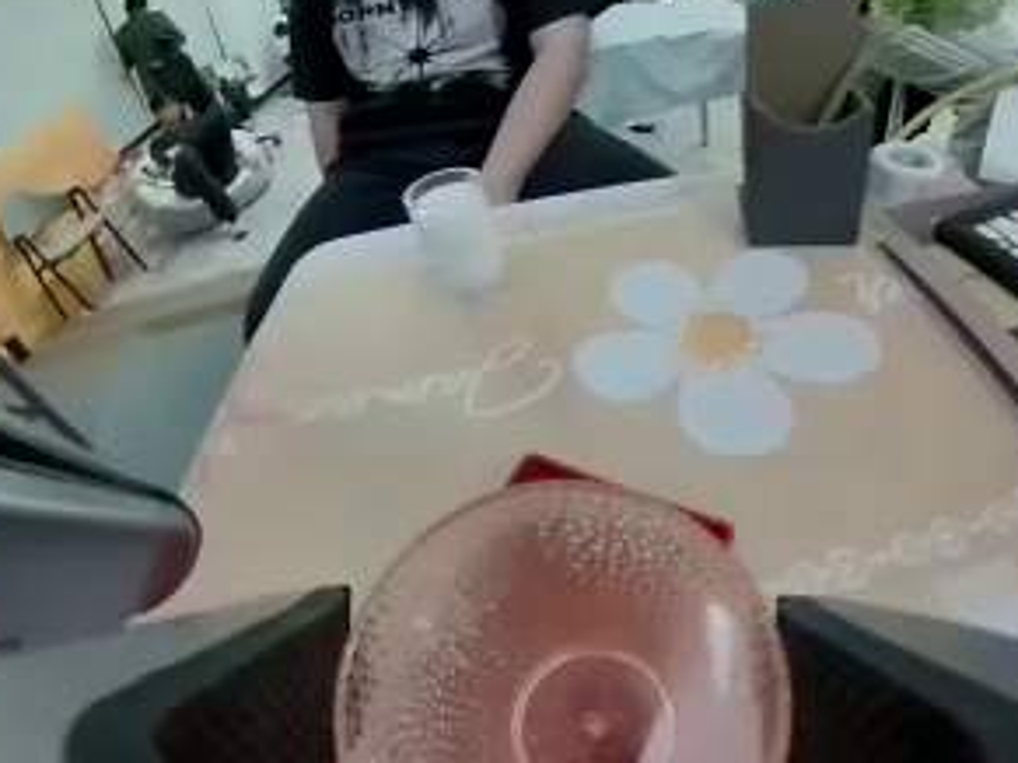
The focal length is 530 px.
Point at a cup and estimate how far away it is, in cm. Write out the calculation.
Location: (453, 218)
Edge pixels: (435, 171), (479, 290)
Apparent size = sqrt((479 - 435)**2 + (290 - 171)**2) = 127 px
Physical size ~ 9.0 cm
Distance = focal length * physical size / apparent size = 530 * 9.0 / 127 = 37.6 cm
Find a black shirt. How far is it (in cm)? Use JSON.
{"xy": [414, 12], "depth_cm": 68.4}
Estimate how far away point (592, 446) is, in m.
0.266
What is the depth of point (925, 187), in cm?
36.1
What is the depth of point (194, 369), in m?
1.638
